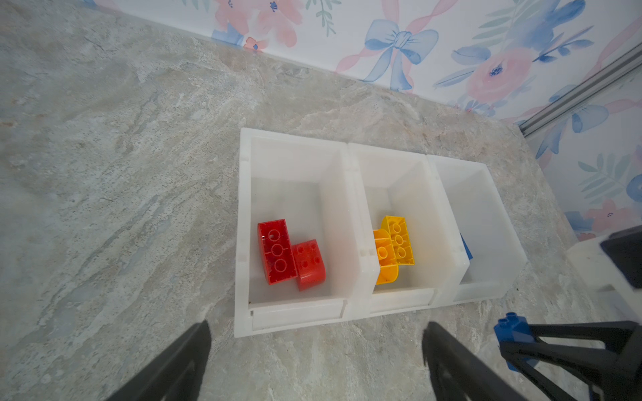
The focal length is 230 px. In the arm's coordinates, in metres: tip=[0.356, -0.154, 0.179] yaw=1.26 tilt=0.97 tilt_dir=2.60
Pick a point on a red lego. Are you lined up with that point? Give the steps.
Red lego: pixel (279, 268)
Where the gripper would land, going straight down: (267, 332)
Error right in the picture ≈ 0.009 m
Error up in the picture ≈ 0.059 m
Picture right, in the arm's axes = (cos(yaw), sin(yaw)) = (cos(1.26), sin(1.26)) = (0.306, 0.952)
Picture up, in the arm's axes = (-sin(yaw), cos(yaw)) = (-0.952, 0.306)
Move = error right * picture right + error up * picture up = 0.009 * (0.306, 0.952) + 0.059 * (-0.952, 0.306) = (-0.053, 0.027) m
Goal = tip + move = (0.356, -0.154) + (-0.053, 0.027) = (0.303, -0.127) m
Length of the move = sqrt((-0.053)^2 + 0.027^2) = 0.059 m
Lined up (within 0.02 m)? 0.059 >= 0.02, so no
